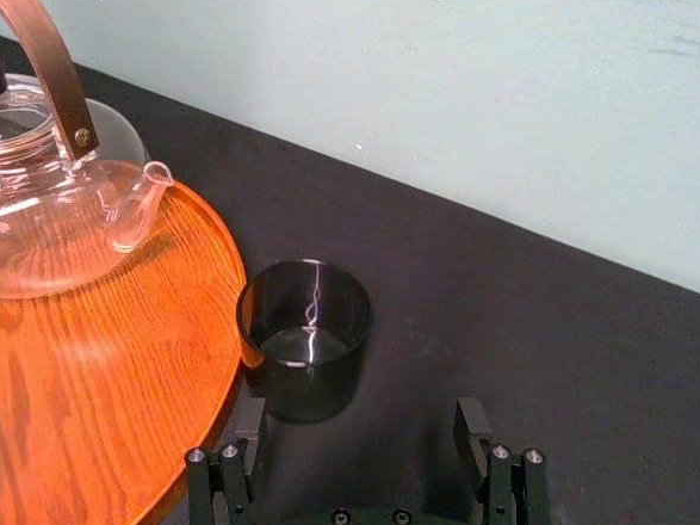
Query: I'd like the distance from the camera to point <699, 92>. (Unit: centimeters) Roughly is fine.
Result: Somewhere near 27 cm.
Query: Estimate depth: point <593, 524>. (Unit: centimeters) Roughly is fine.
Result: It's about 22 cm away.
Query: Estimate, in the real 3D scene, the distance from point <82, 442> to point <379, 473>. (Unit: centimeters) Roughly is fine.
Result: Estimated: 15 cm.
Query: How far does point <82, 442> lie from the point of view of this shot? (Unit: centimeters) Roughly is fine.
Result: Around 22 cm.
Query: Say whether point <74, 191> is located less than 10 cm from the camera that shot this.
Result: No.
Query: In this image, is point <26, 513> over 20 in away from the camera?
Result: No.
